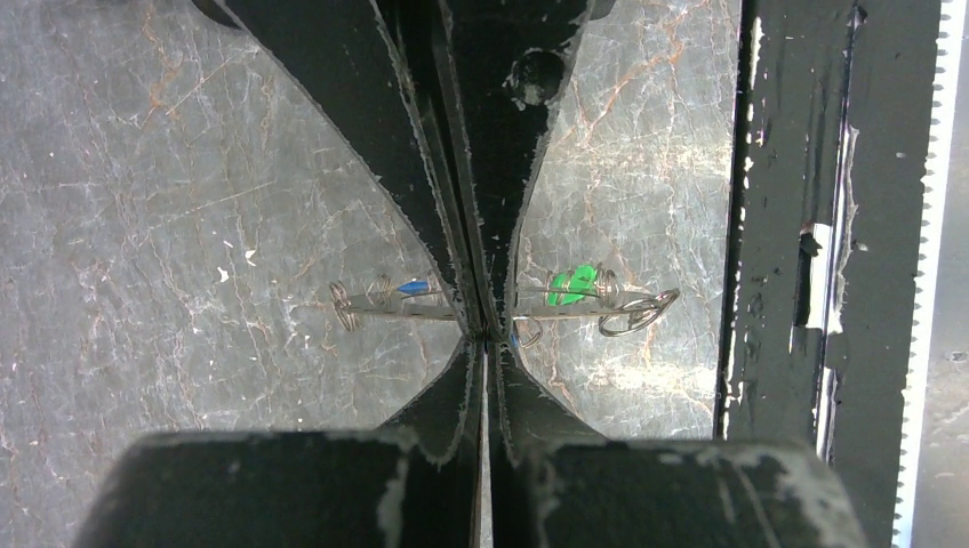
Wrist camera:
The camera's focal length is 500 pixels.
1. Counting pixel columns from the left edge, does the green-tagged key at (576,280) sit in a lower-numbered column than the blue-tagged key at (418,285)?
no
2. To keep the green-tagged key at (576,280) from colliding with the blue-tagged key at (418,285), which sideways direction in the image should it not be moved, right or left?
left
